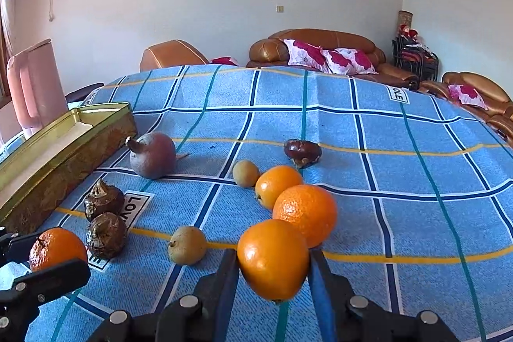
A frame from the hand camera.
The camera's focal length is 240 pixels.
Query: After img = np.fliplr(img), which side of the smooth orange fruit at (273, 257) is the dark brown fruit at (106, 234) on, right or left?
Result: right
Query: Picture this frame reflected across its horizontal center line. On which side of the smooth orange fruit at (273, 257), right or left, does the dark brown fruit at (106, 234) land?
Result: left
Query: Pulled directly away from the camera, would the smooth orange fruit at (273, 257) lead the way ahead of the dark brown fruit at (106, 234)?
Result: no
